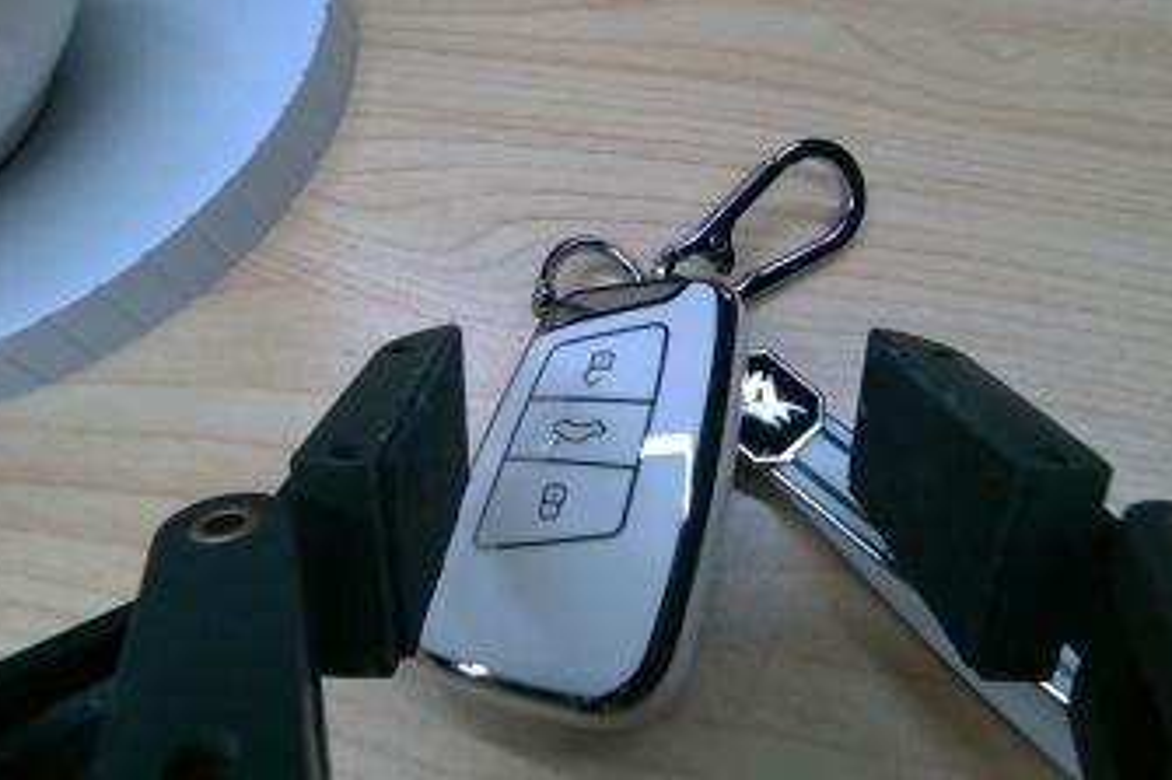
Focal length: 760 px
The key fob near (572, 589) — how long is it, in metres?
approximately 0.065 m
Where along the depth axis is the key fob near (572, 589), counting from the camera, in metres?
approximately 0.100 m
